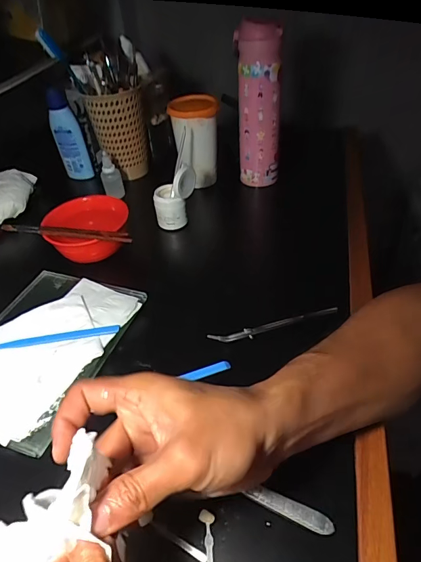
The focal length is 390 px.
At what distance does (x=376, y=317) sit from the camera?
322mm

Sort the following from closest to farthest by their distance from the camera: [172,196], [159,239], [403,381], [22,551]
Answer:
[22,551] < [403,381] < [172,196] < [159,239]

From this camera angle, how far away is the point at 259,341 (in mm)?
401

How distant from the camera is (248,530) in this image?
28.2cm

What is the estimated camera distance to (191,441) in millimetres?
210

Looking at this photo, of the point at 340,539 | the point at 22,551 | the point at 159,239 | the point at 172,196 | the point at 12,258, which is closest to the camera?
the point at 22,551

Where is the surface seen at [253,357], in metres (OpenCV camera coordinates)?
(0.043, 0.077, 0.394)

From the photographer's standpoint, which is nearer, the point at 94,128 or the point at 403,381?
the point at 403,381

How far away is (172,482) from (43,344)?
251mm

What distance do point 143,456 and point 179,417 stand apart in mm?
52

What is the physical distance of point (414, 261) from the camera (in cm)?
107.1

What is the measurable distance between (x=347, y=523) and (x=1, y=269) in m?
0.570

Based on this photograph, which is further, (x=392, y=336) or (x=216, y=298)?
(x=216, y=298)

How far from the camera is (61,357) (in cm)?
39.1

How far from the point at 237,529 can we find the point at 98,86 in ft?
1.943

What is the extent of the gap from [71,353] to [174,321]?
1.659 feet

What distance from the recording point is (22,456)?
33.6 centimetres

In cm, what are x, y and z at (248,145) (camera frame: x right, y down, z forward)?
(5.5, -20.0, 58.2)

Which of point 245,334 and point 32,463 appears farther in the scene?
point 245,334

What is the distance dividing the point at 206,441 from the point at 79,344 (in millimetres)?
233

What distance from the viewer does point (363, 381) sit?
283 mm

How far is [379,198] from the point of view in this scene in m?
1.044

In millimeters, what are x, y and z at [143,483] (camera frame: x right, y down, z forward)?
(-35, 106, 207)
